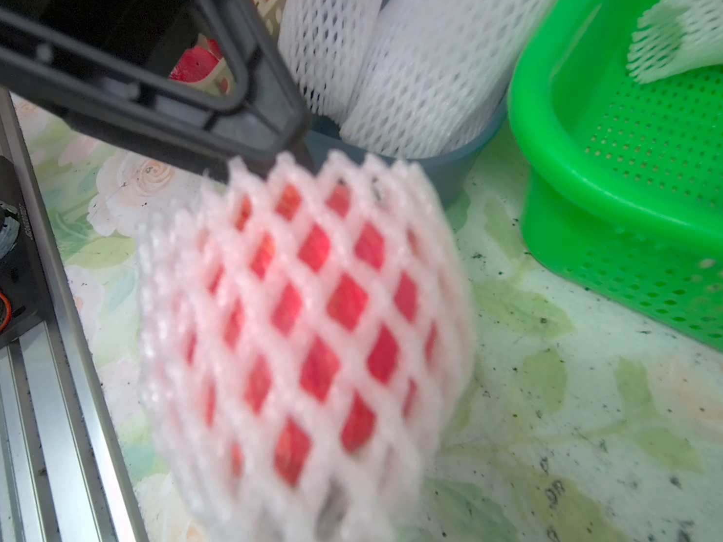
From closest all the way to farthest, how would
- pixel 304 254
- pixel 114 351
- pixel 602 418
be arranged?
pixel 304 254, pixel 602 418, pixel 114 351

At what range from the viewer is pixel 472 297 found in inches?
8.36

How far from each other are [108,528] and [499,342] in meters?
0.243

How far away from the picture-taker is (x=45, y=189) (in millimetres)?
270

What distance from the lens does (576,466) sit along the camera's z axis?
0.173m

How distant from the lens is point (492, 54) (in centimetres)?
19.3

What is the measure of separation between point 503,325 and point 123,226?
28.8 cm

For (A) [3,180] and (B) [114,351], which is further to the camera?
(A) [3,180]

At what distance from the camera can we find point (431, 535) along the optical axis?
0.526ft

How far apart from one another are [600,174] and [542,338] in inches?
4.04

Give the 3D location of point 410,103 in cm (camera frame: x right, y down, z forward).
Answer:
(2.6, -8.8, 19.7)

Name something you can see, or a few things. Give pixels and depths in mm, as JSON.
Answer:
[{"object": "frame rail", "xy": [61, 411], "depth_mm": 187}]

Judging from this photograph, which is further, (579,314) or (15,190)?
(15,190)

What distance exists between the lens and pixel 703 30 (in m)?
0.243

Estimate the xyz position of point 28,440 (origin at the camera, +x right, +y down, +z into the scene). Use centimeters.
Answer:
(-21.6, 10.2, 18.1)

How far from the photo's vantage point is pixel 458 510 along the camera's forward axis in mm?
165

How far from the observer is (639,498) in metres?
0.168

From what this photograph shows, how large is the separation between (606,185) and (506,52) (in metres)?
0.109
